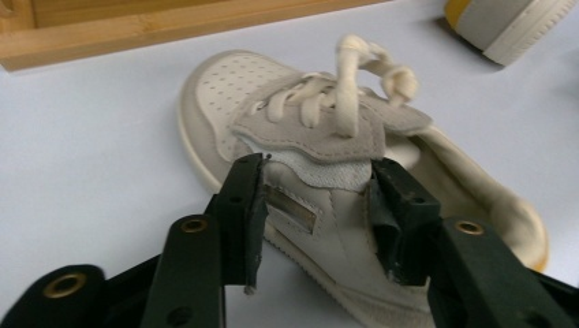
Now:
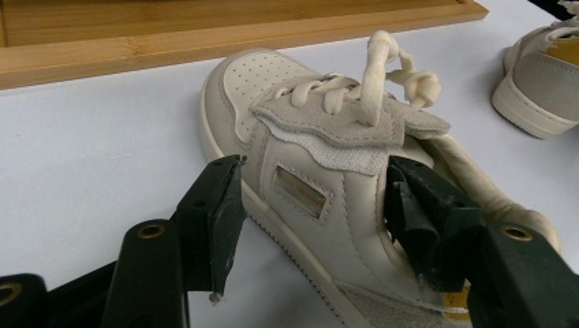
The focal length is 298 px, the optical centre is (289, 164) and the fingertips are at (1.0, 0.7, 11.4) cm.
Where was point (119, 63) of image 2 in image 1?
[132, 40]
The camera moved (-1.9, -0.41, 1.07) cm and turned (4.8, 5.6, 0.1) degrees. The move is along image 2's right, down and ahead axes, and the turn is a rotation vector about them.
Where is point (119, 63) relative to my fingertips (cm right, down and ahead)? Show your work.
Same point in image 1: (132, 40)
Lens distortion: small
Without the rotation = (132, 40) rotated by (-4.8, -5.6, -0.1) degrees = (98, 62)
Shift in x = 98 - 119 = -21 px
Pixels from centre = 98 - 289 = -191 px
Depth = (focal length × move right - pixels from centre × move ahead) / shift = (298 × (-1.9) - (-191) × 1.07) / (-21) = (-566.2 - (-204.37)) / (-21) = -361.83 / (-21) = 17.2 cm
Right of the camera = (x - centre x) × depth / focal length = (119 - 289) × 17.2 / 298 = -9.8 cm
Down from the camera = (y - centre y) × depth / focal length = (63 - 164) × 17.2 / 298 = -5.8 cm
From the fingertips = (right, down, depth) - fingertips = (-9.8, -5.8, 17.2) - (1.0, 0.7, 11.4) = (-10.8, -6.5, 5.8) cm
If I closed now, would that point be between the fingertips? no
